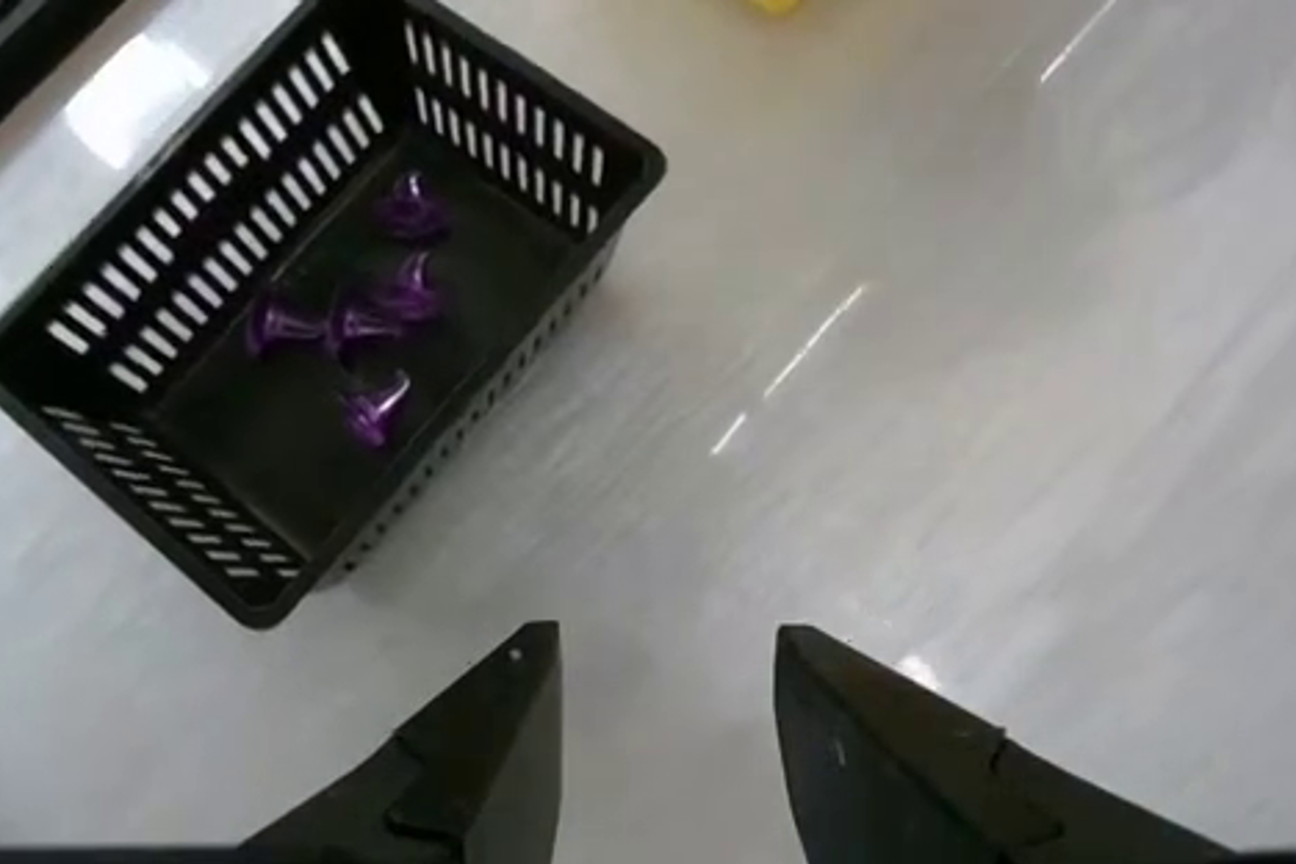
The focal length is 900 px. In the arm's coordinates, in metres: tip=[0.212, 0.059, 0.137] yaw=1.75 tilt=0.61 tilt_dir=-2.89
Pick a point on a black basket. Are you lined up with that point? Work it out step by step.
Black basket: at (319, 306)
Where the gripper would land if lowered straight down: (654, 708)
Offset right in the image ≈ -0.101 m
Offset up in the image ≈ 0.122 m
Image right, in the arm's axes = (cos(yaw), sin(yaw)) = (cos(1.75), sin(1.75)) = (-0.178, 0.984)
Image up, in the arm's axes = (-sin(yaw), cos(yaw)) = (-0.984, -0.178)
Move = offset right × image right + offset up × image up = -0.101 × (-0.178, 0.984) + 0.122 × (-0.984, -0.178) = (-0.102, -0.121) m
Goal = tip + move = (0.212, 0.059) + (-0.102, -0.121) = (0.110, -0.062) m
Distance to move = √((-0.102)² + (-0.121)²) = 0.158 m
Lined up (within 0.02 m)? 0.158 ≥ 0.02, so no
